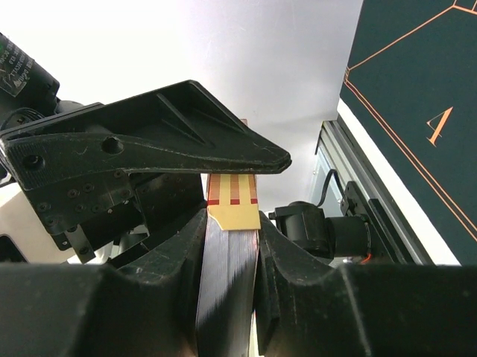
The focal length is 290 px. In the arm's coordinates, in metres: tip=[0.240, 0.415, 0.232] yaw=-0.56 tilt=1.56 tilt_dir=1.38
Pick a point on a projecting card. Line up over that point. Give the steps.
Projecting card: at (232, 207)
Where the gripper would land: (231, 214)
Offset right in the image ≈ 0.028 m
Offset up in the image ≈ -0.004 m
Image right, in the arm's axes = (cos(yaw), sin(yaw)) = (cos(-0.56), sin(-0.56)) = (0.847, -0.531)
Image up, in the arm's axes = (-sin(yaw), cos(yaw)) = (0.531, 0.847)
Move = offset right × image right + offset up × image up = 0.028 × (0.847, -0.531) + (-0.004) × (0.531, 0.847) = (0.022, -0.018) m
New position = tip + move = (0.240, 0.415) + (0.022, -0.018) = (0.262, 0.397) m
Distance to move = √(0.022² + (-0.018)²) = 0.028 m
Lined up to begin with (within 0.02 m)? 0.028 ≥ 0.02, so no
